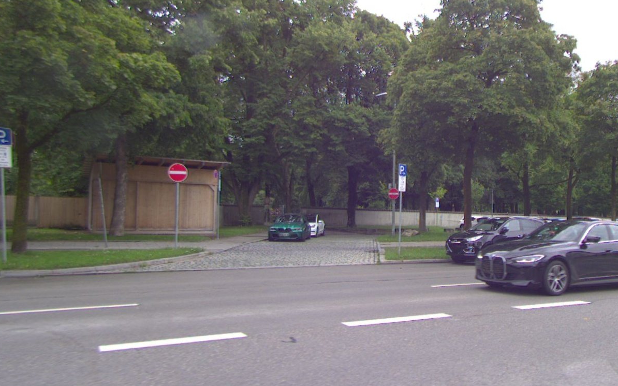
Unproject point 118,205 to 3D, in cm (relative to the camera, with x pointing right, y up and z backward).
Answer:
(-803, -54, -2315)

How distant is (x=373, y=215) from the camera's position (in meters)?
51.0

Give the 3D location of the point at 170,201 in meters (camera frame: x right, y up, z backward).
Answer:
(-7.27, -0.43, -28.37)

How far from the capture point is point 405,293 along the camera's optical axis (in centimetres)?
920

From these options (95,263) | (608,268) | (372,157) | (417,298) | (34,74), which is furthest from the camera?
(372,157)

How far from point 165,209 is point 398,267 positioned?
56.2 ft

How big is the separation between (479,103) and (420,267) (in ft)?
25.1

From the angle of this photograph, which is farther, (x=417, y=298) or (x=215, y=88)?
(x=215, y=88)

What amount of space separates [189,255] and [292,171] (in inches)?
1675

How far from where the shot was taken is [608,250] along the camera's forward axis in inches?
391

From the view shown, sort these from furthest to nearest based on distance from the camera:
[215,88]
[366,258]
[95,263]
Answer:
[215,88] > [366,258] > [95,263]

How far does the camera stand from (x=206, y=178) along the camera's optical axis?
29.0 meters

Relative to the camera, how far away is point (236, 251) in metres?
18.4

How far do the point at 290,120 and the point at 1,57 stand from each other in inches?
1031

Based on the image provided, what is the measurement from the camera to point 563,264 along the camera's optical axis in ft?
31.3

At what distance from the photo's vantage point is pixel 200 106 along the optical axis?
22.2m

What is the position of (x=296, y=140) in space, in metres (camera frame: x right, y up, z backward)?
(-0.78, 3.49, -35.83)

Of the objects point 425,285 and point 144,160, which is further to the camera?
point 144,160

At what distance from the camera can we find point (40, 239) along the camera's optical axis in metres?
20.1

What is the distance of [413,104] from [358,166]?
18149 mm

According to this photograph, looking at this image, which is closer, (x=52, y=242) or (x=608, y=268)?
(x=608, y=268)

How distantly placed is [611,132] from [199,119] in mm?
18062

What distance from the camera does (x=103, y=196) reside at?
27.2m
